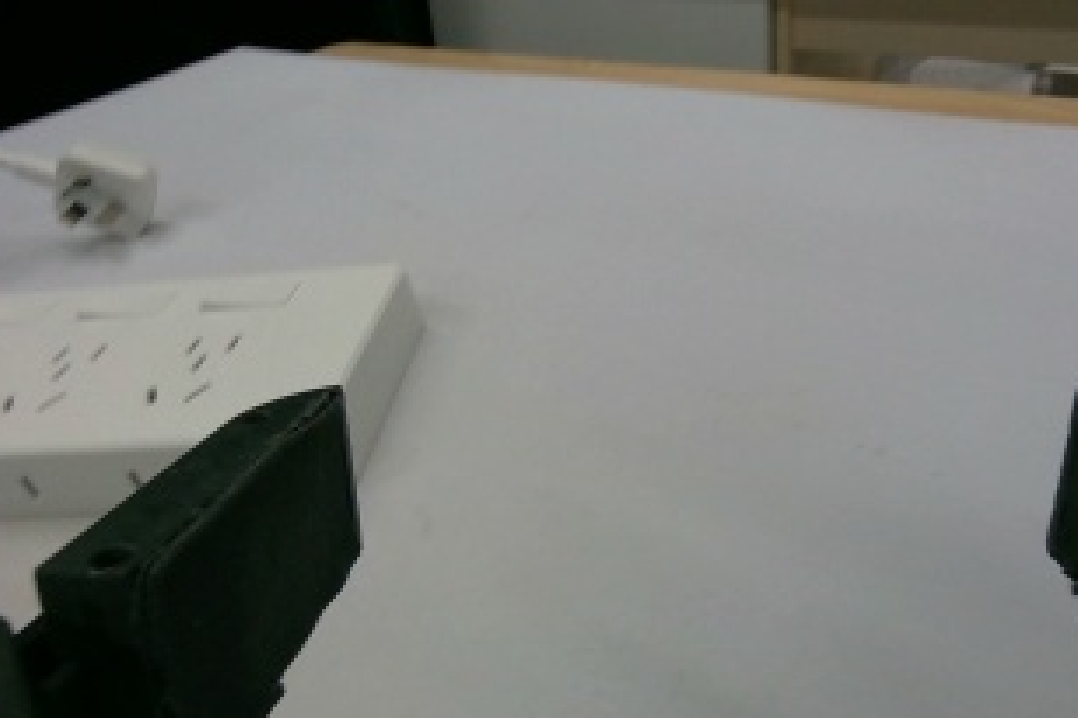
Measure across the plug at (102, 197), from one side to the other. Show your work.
True size ≈ 3.3 cm
Edge pixels: (97, 224), (113, 152)
Size in pixels = sqrt((113 - 97)^2 + (224 - 152)^2) = 74 px
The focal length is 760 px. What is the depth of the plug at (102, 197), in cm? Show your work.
Distance from the camera = focal length * true size / size in pixels = 760 * 3.3 / 74 = 33.9 cm
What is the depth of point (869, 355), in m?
0.227
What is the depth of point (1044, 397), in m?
0.204
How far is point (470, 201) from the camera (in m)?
0.344
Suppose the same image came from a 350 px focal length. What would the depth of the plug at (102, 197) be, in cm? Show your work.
Distance from the camera = focal length * true size / size in pixels = 350 * 3.3 / 74 = 15.6 cm
